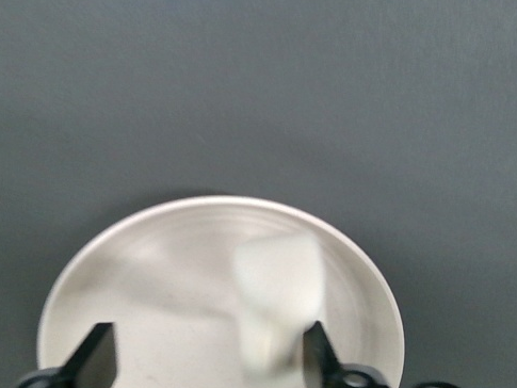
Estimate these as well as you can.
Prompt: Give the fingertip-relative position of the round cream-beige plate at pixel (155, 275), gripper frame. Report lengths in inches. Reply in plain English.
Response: Looks like 1.3 in to the left, 0.6 in up and 2.5 in forward.

